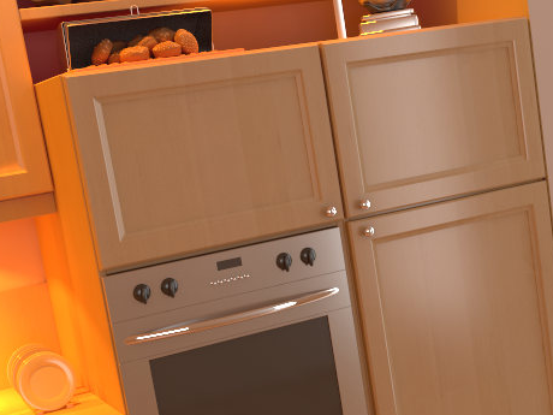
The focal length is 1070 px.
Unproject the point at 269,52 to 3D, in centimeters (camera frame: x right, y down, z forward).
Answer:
(-1, -35, 243)

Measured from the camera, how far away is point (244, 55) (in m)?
2.41

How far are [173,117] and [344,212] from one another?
471 millimetres

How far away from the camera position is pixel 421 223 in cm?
260

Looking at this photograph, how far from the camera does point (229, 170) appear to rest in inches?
94.9

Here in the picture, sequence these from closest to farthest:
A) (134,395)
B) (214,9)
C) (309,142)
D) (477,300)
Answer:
(134,395)
(309,142)
(477,300)
(214,9)

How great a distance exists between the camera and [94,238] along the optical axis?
2289mm

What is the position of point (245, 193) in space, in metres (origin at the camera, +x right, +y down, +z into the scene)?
(-0.07, -0.03, 2.43)

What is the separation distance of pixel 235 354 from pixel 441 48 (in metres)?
0.90

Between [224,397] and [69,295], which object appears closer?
[224,397]

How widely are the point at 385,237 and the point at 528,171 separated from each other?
1.48ft

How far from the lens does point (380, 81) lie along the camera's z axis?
101 inches

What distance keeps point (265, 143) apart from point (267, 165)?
0.05m

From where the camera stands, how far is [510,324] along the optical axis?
2.73m

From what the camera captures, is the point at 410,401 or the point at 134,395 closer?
the point at 134,395

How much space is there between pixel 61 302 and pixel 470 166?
1085 millimetres

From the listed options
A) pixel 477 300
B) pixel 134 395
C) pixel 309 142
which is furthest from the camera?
pixel 477 300

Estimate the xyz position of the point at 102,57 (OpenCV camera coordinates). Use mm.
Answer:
(-390, -337, 2467)

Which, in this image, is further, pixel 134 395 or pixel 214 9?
pixel 214 9

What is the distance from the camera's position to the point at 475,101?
2671mm

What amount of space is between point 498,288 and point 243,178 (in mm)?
757

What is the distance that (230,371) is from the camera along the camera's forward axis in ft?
7.93

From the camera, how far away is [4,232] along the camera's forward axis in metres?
2.80
